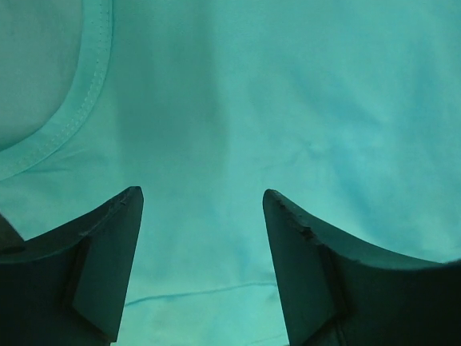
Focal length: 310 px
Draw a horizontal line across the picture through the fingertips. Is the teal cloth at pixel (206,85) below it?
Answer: No.
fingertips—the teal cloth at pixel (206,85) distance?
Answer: The gap is 66 mm.
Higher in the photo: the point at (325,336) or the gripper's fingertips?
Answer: In the photo, the gripper's fingertips appear higher than the point at (325,336).
